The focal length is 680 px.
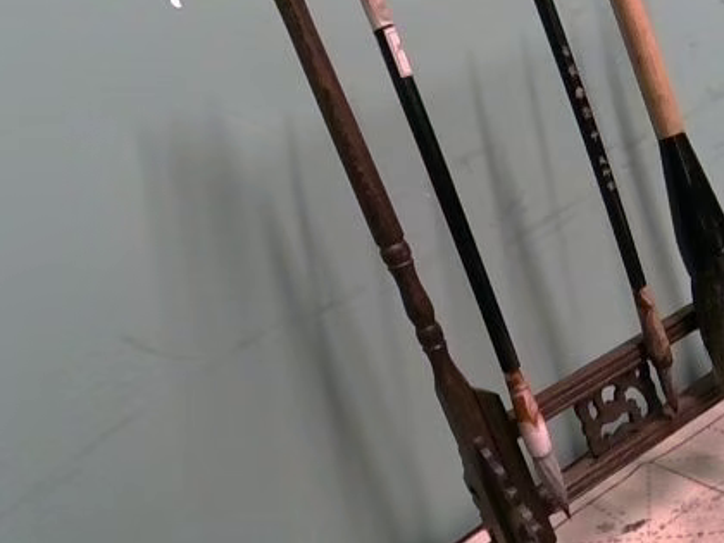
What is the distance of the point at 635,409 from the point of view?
303mm

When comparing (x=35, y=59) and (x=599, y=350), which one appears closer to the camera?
(x=35, y=59)

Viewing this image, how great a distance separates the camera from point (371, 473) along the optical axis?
0.384 m

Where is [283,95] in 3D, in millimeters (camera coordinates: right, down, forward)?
(-40, -89, 350)

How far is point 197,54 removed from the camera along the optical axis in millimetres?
338

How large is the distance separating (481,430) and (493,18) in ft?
0.765

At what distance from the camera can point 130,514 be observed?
350mm

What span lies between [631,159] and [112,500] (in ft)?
1.156

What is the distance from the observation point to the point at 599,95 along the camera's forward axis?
400 mm

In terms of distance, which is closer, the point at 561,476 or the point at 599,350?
the point at 561,476

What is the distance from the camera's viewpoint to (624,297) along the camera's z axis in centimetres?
41.7

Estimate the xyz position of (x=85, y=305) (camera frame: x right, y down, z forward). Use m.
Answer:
(-0.134, 0.017, 0.335)

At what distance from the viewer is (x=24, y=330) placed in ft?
1.077

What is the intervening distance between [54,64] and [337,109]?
0.496 feet

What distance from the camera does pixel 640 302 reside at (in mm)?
304

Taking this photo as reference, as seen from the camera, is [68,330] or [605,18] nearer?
[68,330]

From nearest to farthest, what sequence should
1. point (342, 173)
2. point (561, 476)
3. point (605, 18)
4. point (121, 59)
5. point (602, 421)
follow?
1. point (561, 476)
2. point (602, 421)
3. point (121, 59)
4. point (342, 173)
5. point (605, 18)

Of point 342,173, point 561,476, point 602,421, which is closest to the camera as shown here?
point 561,476

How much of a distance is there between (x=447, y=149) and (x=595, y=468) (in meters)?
0.185

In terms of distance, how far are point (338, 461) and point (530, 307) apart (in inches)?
5.64

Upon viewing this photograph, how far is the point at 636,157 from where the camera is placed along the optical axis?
41.2 cm

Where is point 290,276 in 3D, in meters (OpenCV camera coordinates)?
(-0.037, 0.003, 0.362)

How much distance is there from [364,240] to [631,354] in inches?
5.87
